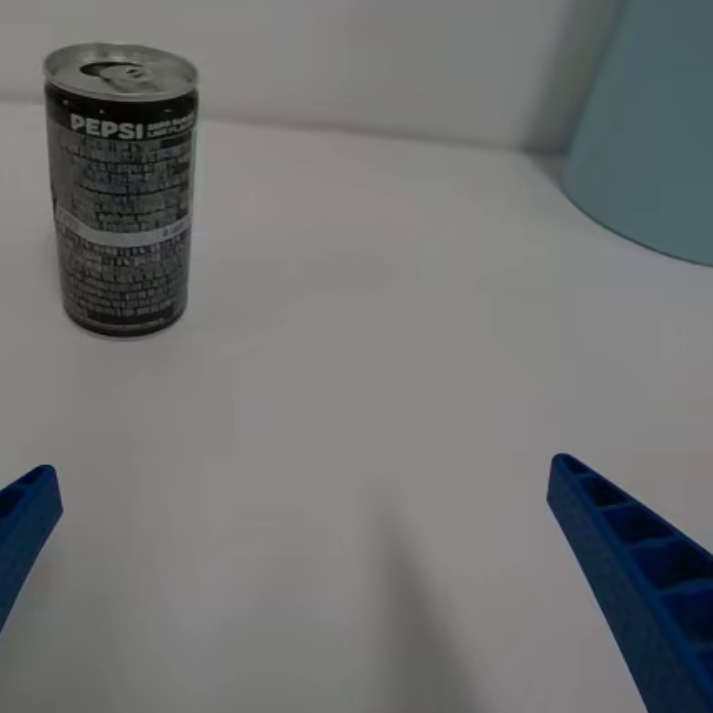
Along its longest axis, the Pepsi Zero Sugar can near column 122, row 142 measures 0.109 metres.
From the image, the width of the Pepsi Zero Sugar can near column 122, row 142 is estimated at 0.050 metres.
